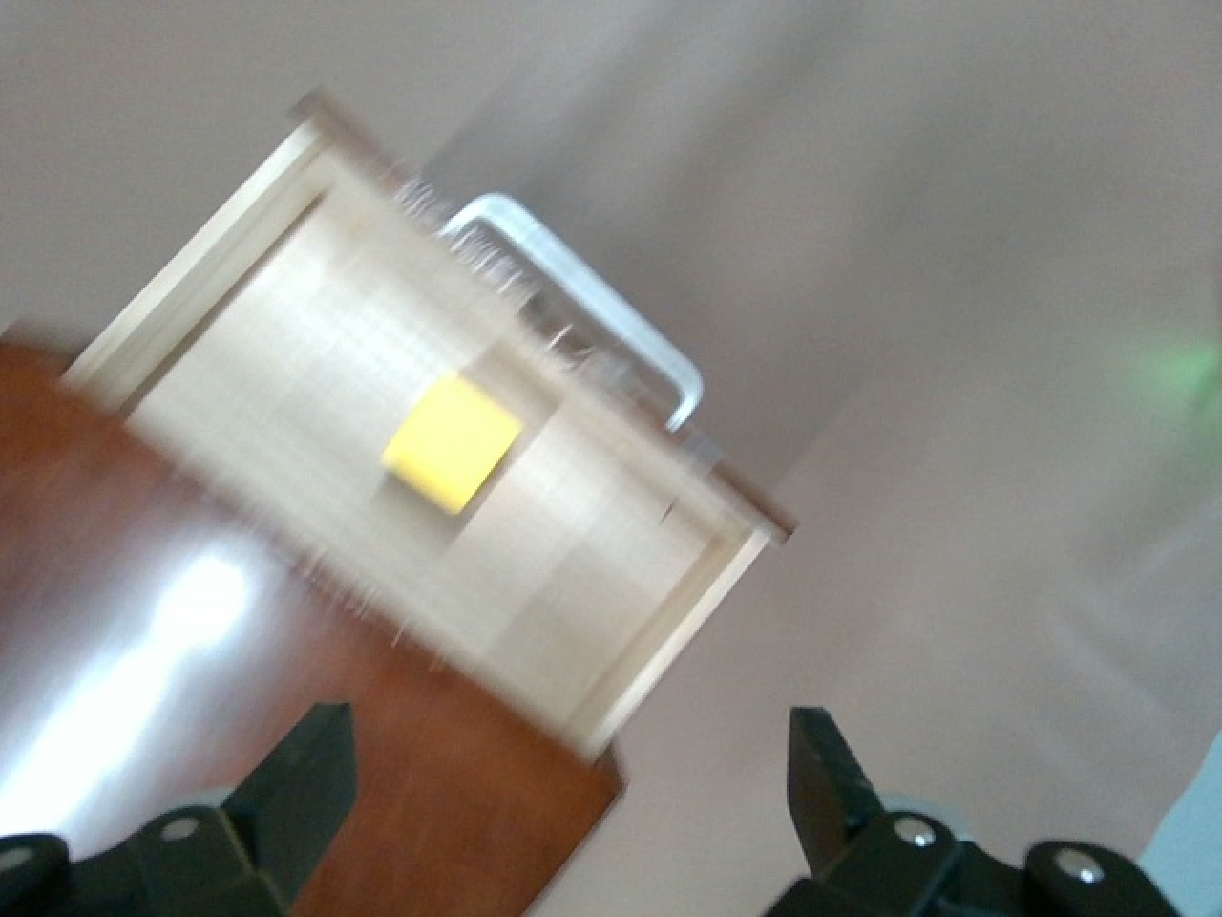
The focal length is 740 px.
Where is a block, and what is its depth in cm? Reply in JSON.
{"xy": [453, 440], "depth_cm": 41.6}
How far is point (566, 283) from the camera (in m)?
0.547
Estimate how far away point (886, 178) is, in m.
0.577
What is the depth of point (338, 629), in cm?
33.1
